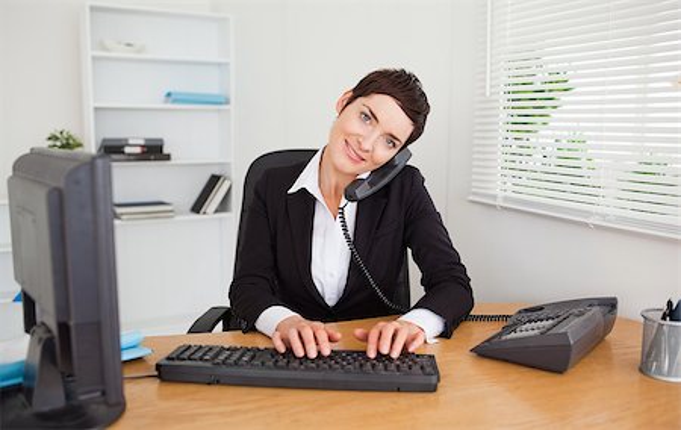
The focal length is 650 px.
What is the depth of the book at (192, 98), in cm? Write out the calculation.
Edges: (164, 97), (229, 100)
True size across the line of sight ≈ 35.5 cm
Apparent size = √((229 − 164)² + (100 − 97)²) = 65 px
Distance from the camera = focal length × true size / apparent size = 650 × 35.5 / 65 = 355.0 cm
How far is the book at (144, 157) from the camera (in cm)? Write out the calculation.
Edges: (110, 158), (171, 157)
True size across the line of sight ≈ 32.6 cm
Apparent size = √((171 − 110)² + (158 − 157)²) = 61 px
Distance from the camera = focal length × true size / apparent size = 650 × 32.6 / 61 = 347.4 cm
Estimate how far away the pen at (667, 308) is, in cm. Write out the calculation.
Edges: (669, 298), (666, 321)
True size across the line of sight ≈ 4.5 cm
Apparent size = √((669 − 666)² + (321 − 298)²) = 23 px
Distance from the camera = focal length × true size / apparent size = 650 × 4.5 / 23 = 127.2 cm
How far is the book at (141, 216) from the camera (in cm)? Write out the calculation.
Edges: (115, 217), (175, 215)
True size across the line of sight ≈ 31.8 cm
Apparent size = √((175 − 115)² + (217 − 215)²) = 60 px
Distance from the camera = focal length × true size / apparent size = 650 × 31.8 / 60 = 344.5 cm
